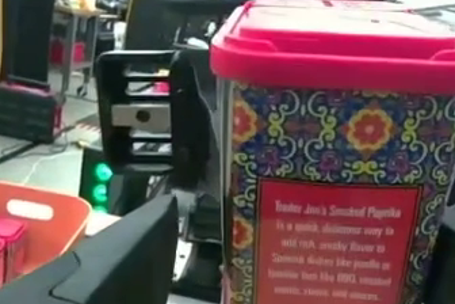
wrist view, fingers at the tin near 345,205, up or down?
Up.

What distance separates the tin near 345,205 from the camera? (in inches)
Roughly 3.2 inches.

Could you work out how far sideways the hand needs to shift to line up with the tin near 345,205? (in inches)
0.3 inches to the right.

